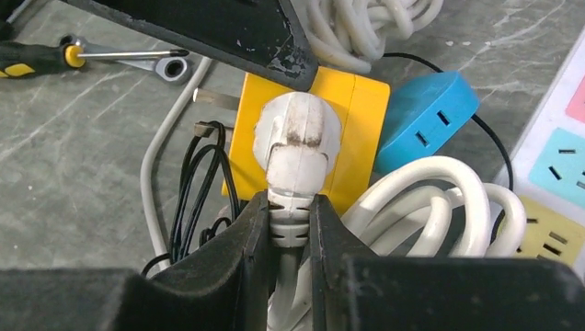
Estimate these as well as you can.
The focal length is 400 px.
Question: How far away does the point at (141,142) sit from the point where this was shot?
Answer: 0.301m.

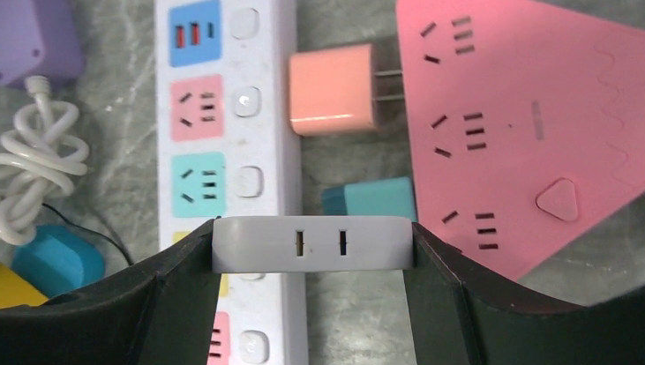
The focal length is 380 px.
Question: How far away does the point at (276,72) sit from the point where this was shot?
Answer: 0.195m.

